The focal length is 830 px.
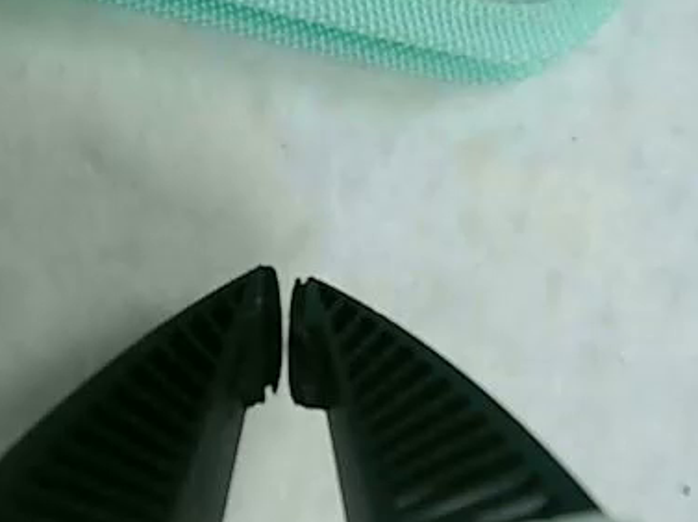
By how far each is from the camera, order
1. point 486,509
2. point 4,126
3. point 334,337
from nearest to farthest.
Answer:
point 486,509 → point 334,337 → point 4,126

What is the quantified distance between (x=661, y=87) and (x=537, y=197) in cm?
3.6

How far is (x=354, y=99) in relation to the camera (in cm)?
16.3

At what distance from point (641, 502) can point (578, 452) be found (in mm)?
16

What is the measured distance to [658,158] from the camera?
0.564ft

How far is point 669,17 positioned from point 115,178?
118mm

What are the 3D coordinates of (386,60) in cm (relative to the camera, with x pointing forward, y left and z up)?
(16.2, -0.7, 3.9)

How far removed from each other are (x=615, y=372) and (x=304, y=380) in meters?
0.072

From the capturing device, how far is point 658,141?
17.2 centimetres

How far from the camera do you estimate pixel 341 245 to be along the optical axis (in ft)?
0.531

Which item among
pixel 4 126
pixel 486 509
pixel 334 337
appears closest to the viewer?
pixel 486 509

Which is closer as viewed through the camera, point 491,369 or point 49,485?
point 49,485

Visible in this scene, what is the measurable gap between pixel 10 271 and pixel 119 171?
0.087ft

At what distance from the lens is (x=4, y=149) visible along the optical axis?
0.505 ft

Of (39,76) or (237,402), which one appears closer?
(237,402)

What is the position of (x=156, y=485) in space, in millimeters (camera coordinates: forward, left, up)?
(93, 21, -24)

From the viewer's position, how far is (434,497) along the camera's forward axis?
0.091 metres

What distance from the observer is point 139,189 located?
0.515 ft

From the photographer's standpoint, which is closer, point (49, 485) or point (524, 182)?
point (49, 485)

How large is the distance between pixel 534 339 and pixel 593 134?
0.044 m

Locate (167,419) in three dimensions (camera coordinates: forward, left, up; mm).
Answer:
(103, 22, -19)

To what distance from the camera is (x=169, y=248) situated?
15.7 cm

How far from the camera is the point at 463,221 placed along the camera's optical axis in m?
0.165
